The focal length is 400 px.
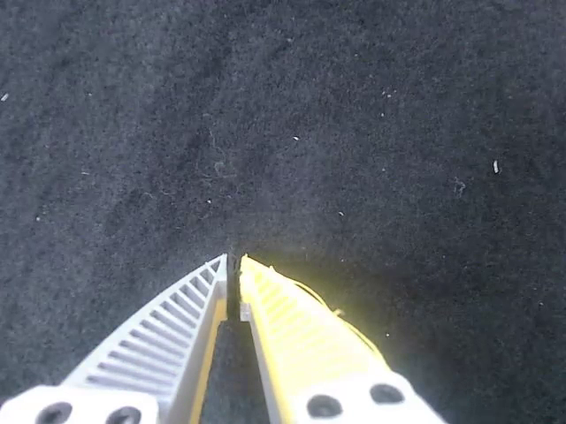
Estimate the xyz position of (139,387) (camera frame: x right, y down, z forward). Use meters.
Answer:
(-0.025, 0.034, 0.077)

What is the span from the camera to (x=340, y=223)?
0.440 feet

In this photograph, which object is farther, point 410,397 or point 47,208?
point 47,208

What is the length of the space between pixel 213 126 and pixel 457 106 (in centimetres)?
8.3

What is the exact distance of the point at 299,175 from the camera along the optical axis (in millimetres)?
136

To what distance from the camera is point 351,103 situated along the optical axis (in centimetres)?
13.7

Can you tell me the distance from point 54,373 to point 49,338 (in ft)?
0.037

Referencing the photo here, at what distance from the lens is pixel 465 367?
130 millimetres

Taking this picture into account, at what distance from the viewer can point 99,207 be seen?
137 mm

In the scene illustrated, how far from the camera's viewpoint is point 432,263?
13.2cm

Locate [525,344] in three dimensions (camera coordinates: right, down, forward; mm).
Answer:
(81, 45, 130)

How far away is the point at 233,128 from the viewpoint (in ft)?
0.449

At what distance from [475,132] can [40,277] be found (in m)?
0.154

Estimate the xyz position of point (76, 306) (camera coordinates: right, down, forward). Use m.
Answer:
(-0.066, 0.034, 0.135)

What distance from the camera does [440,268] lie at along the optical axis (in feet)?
0.434

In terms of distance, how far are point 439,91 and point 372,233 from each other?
0.175 ft

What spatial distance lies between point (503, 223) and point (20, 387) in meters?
0.169

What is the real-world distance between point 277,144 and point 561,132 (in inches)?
3.74

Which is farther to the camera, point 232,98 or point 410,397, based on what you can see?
point 232,98

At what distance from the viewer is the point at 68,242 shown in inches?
5.37

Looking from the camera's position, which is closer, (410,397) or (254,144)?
(410,397)
